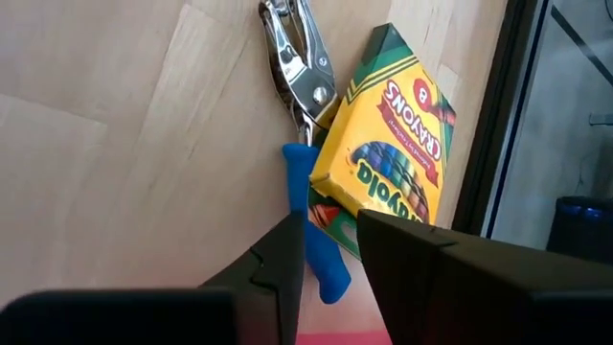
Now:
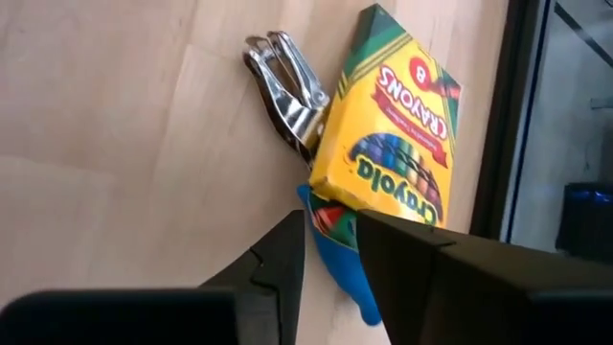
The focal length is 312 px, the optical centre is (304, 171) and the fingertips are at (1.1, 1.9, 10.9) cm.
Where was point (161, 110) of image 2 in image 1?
[153, 64]
